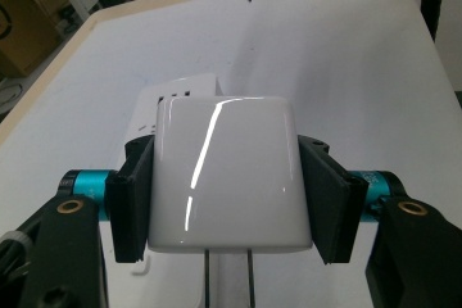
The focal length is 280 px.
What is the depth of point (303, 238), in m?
0.08
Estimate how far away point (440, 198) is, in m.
0.17
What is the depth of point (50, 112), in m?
0.41
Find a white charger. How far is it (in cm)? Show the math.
Location: (229, 173)
Endpoints: (229, 96), (229, 248)
Apparent size = 248 − 96 = 152 px
Real size ≈ 4.9 cm
Depth = focal length × real size / apparent size = 280 × 4.9 / 152 = 9.0 cm
